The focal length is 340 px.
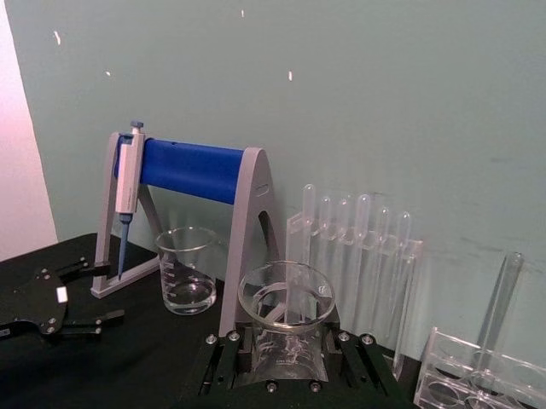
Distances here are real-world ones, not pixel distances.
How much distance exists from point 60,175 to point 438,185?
928 millimetres

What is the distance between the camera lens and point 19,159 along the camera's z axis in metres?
0.899

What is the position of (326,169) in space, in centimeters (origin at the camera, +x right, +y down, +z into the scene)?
(7.4, -4.7, 44.8)

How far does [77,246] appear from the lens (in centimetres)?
74.5

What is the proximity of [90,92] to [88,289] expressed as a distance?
41.5cm

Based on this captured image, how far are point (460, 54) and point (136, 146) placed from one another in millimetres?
418

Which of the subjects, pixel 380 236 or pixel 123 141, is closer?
pixel 380 236

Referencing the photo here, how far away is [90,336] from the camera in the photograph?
339 mm

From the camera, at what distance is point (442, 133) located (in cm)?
35.7

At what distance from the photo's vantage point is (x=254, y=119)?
0.492 metres

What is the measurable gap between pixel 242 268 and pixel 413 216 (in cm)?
21.4

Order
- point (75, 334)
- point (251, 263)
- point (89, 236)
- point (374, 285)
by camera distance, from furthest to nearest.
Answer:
point (89, 236) → point (251, 263) → point (374, 285) → point (75, 334)

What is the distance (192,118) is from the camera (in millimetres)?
564

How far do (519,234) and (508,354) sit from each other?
14.5 centimetres

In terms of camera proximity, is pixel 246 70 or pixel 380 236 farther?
pixel 246 70

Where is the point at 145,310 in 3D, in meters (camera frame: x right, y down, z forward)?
(-0.201, 0.170, 0.535)

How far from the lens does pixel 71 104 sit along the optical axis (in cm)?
77.1

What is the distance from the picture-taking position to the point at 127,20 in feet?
1.945

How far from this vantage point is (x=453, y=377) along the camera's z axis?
0.400 meters

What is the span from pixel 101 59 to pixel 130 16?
12.8 cm

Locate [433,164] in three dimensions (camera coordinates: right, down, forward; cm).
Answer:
(18.0, -4.4, 37.0)

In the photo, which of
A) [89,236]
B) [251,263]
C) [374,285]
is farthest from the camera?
[89,236]

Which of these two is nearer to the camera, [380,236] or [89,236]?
[380,236]
